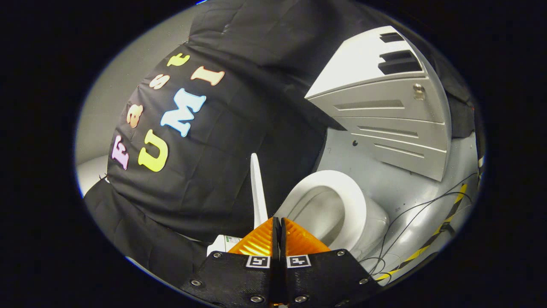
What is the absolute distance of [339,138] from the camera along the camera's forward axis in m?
1.121

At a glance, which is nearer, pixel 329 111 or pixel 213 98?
pixel 329 111

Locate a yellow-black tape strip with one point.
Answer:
[432,239]

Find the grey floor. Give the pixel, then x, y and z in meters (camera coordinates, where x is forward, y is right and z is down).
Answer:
(384, 180), at (0.623, 0.594, 0.135)

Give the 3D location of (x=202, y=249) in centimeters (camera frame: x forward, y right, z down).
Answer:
(80.2, -65.0, 86.9)

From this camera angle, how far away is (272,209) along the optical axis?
111.0cm

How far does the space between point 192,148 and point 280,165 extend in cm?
69.9

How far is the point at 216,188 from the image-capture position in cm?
94.9

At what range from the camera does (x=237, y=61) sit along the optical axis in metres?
0.845

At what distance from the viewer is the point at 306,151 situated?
1214 mm

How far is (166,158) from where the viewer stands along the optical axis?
804 millimetres

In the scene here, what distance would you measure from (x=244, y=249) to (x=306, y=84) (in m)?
1.121

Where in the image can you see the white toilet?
(374, 223)

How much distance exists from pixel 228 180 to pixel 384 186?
103.1 cm

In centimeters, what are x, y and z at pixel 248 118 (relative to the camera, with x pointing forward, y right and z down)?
(101.9, -23.6, -35.9)

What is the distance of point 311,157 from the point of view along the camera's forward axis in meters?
1.237

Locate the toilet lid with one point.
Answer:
(256, 188)

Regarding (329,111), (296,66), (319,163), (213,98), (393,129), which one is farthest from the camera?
(319,163)

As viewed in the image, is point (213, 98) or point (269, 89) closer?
point (213, 98)

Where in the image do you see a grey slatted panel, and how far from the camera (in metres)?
[384,111], 0.233 metres

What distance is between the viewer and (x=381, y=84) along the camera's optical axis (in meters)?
0.160

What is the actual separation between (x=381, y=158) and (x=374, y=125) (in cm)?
35.5
